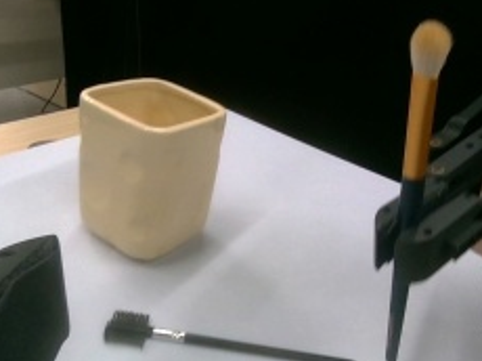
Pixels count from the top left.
From this photo, how wide is the cream square ceramic cup?
A) 42.8 cm
B) 20.3 cm
C) 9.7 cm
Answer:
C) 9.7 cm
I'd like the distance from the camera to the makeup brush located at (432, 38).
A) 12.7 cm
B) 29.3 cm
C) 19.3 cm
D) 44.5 cm
Answer:
A) 12.7 cm
Work out how long the cream square ceramic cup is.
A) 14.0 cm
B) 60.7 cm
C) 29.2 cm
D) 6.7 cm
Answer:
A) 14.0 cm
